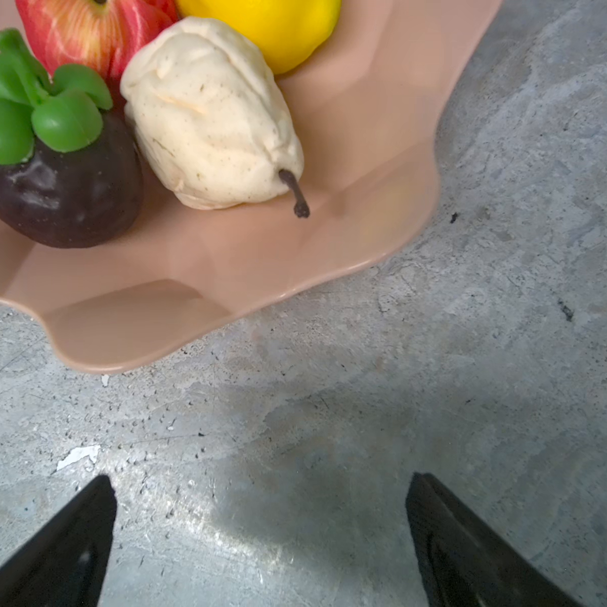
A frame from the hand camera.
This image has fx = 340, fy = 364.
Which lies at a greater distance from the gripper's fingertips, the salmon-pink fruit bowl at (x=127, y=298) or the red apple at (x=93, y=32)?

red apple

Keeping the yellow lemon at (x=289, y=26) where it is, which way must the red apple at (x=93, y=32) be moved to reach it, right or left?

right

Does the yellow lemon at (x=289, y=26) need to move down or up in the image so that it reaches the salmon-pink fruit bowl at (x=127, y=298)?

down

